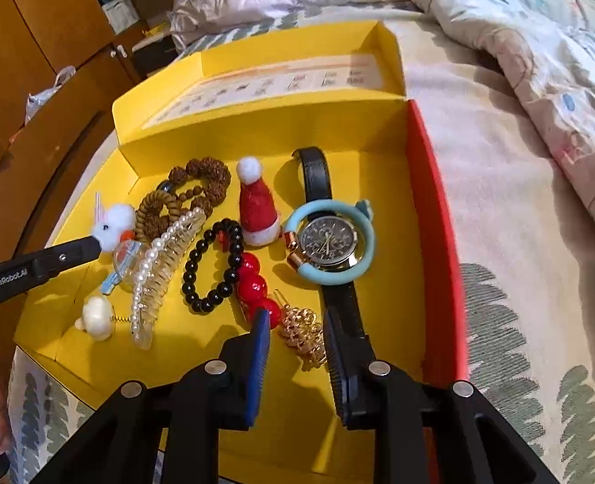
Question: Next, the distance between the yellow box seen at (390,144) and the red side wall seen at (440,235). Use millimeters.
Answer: 134

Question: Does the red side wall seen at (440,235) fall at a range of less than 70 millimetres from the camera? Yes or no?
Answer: no

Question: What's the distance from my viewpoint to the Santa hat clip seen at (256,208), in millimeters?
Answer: 168

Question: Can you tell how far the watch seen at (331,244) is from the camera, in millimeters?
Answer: 176

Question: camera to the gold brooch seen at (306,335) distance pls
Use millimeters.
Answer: 148

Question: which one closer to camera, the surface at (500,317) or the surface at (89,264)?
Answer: surface at (500,317)

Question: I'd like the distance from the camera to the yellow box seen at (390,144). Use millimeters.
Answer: 229

